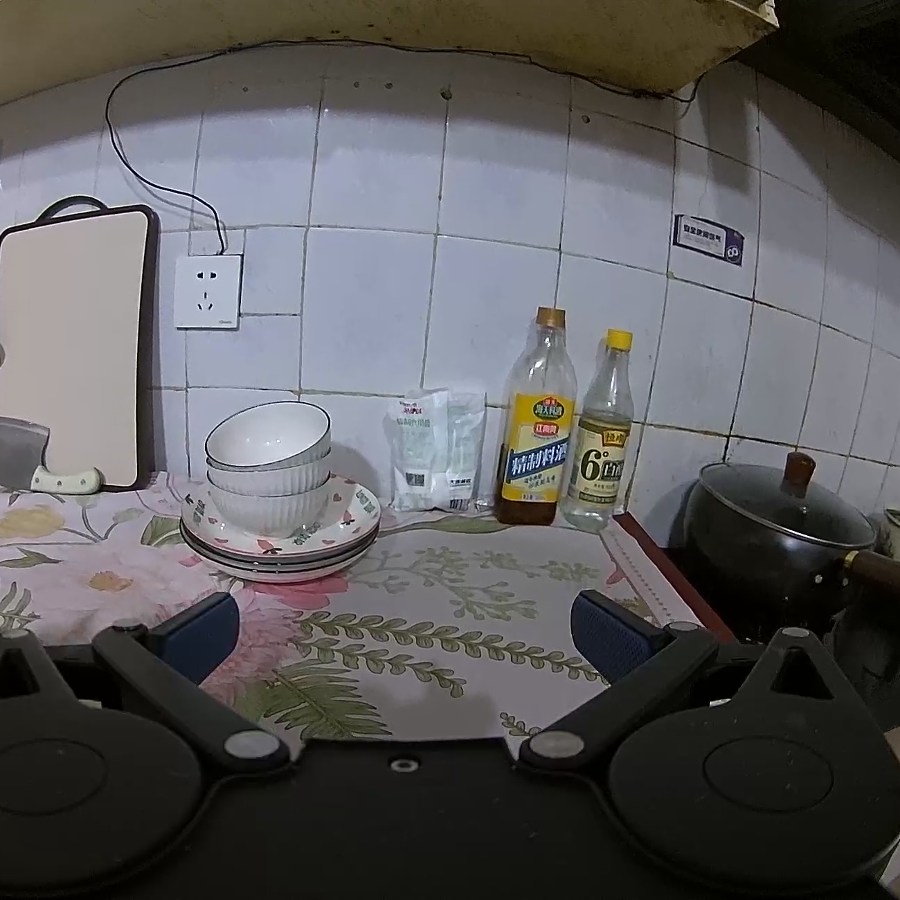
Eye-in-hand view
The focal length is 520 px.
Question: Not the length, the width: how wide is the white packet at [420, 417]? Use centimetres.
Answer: 6.5 cm

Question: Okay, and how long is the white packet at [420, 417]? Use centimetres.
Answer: 14.1 cm

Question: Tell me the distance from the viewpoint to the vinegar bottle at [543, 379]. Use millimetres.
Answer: 574 mm

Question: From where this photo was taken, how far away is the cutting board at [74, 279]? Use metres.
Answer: 0.539 m

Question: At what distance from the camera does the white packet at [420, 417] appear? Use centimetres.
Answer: 61.1 cm

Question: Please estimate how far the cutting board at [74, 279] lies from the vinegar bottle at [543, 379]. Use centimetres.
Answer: 61.3 cm

